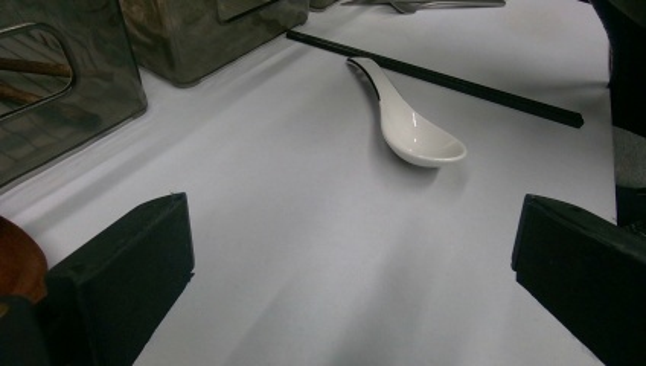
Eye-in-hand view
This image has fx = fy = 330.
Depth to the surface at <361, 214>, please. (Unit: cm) 17.1cm
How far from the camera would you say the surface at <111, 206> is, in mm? 154mm
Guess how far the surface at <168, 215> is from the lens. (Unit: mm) 75mm
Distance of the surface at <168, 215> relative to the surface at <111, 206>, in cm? 10.1cm
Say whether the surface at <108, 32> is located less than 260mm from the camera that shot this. Yep
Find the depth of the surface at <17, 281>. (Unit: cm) 12.1cm
